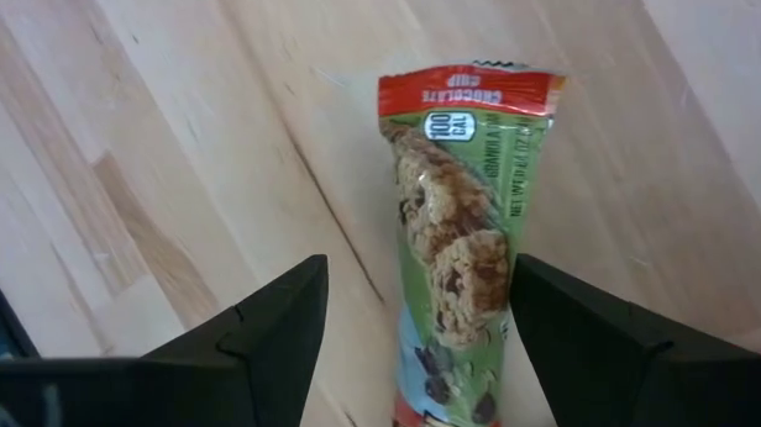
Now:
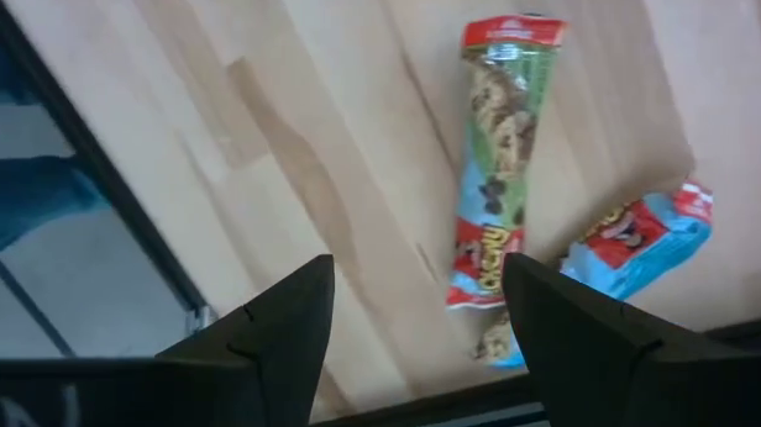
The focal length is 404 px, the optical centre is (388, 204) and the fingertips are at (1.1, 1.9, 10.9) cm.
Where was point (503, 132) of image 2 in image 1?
[448, 266]
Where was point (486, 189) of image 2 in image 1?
[425, 357]
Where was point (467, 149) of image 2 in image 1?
[398, 283]
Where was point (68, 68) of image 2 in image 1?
out of view
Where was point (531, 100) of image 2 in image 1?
[500, 210]
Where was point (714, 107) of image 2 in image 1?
out of view
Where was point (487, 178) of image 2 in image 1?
[425, 340]
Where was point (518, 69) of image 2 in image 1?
[475, 156]
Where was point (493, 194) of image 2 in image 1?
[435, 368]
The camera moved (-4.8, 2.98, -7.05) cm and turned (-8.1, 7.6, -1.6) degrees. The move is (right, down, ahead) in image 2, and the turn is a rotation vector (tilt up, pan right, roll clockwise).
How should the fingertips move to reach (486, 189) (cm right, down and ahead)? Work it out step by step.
Match in image 1: (425, 357)
Lens distortion: small
Corrected for the turn = (425, 357) rotated by (8.1, -7.6, 1.6) degrees = (367, 294)
Shift in x = 367 - 486 = -119 px
Pixels from centre = 367 - 388 = -21 px
Depth = (focal length × move right - pixels from centre × move ahead) / shift = (404 × (-4.8) - (-21) × (-7.05)) / (-119) = (-1939.2 - 148.05) / (-119) = -2087.25 / (-119) = 17.5 cm
Right of the camera = (x - centre x) × depth / focal length = (486 - 388) × 17.5 / 404 = 4.2 cm
Down from the camera = (y - centre y) × depth / focal length = (189 - 204) × 17.5 / 404 = -0.6 cm
From the fingertips = (right, down, depth) - fingertips = (4.2, -0.6, 17.5) - (1.1, 1.9, 10.9) = (3.1, -2.5, 6.6) cm
Between the fingers? no
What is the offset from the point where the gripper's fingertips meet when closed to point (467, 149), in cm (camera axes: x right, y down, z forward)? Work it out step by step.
Match in image 1: (398, 283)
Lens distortion: small
Corrected for the turn = (398, 283) rotated by (8.1, -7.6, 1.6) degrees = (343, 225)
Shift in x = 343 - 467 = -124 px
Pixels from centre = 343 - 388 = -45 px
Depth = (focal length × move right - pixels from centre × move ahead) / shift = (404 × (-4.8) - (-45) × (-7.05)) / (-124) = (-1939.2 - 317.25) / (-124) = -2256.45 / (-124) = 18.2 cm
Right of the camera = (x - centre x) × depth / focal length = (467 - 388) × 18.2 / 404 = 3.6 cm
Down from the camera = (y - centre y) × depth / focal length = (149 - 204) × 18.2 / 404 = -2.5 cm
From the fingertips = (right, down, depth) - fingertips = (3.6, -2.5, 18.2) - (1.1, 1.9, 10.9) = (2.5, -4.4, 7.3) cm
Between the fingers? no
